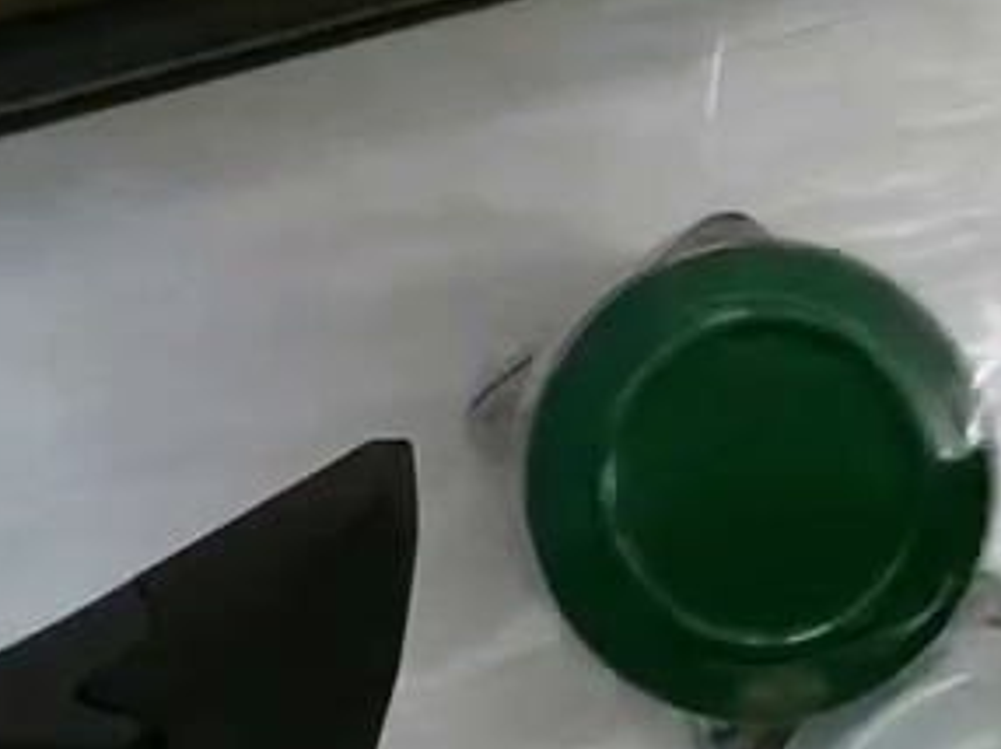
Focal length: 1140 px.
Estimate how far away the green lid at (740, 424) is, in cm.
10.5
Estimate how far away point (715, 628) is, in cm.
10.1
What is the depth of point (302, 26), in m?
0.199
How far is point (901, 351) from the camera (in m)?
0.106
